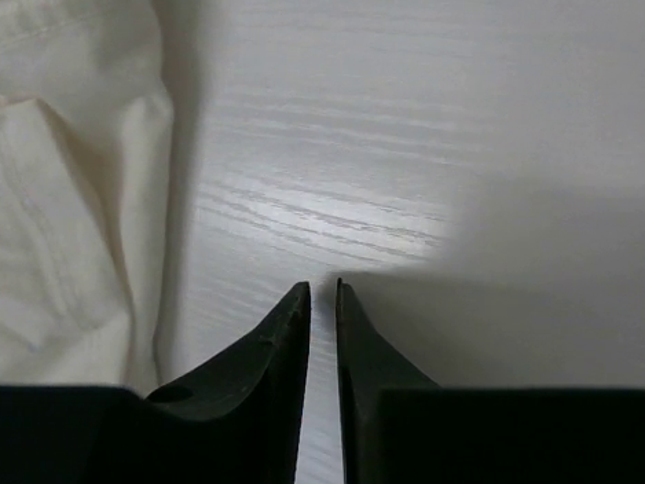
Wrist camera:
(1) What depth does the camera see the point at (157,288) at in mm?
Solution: 169 millimeters from the camera.
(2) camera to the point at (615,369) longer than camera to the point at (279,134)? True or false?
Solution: false
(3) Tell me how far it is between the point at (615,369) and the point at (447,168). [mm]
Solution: About 62 millimeters apart.
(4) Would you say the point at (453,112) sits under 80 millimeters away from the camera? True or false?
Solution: false
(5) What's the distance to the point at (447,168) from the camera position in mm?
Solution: I'd say 134 millimeters.
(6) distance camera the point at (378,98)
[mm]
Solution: Maybe 139 millimeters.
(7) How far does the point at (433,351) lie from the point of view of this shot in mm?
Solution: I'd estimate 141 millimeters.
